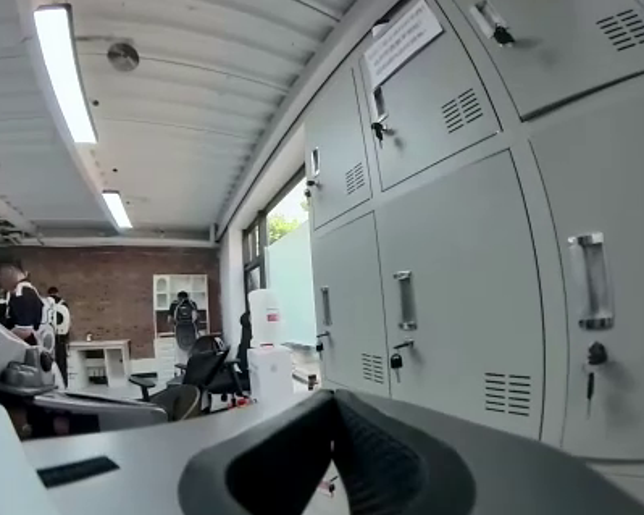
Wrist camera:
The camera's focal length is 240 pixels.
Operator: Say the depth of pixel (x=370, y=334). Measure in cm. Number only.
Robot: 51.2
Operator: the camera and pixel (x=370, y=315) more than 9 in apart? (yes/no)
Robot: yes
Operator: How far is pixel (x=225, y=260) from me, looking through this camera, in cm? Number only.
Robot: 424.5
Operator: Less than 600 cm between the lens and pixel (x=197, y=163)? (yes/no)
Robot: yes
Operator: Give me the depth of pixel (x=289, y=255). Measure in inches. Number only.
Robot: 108.5
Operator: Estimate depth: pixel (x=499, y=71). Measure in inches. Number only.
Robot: 10.9
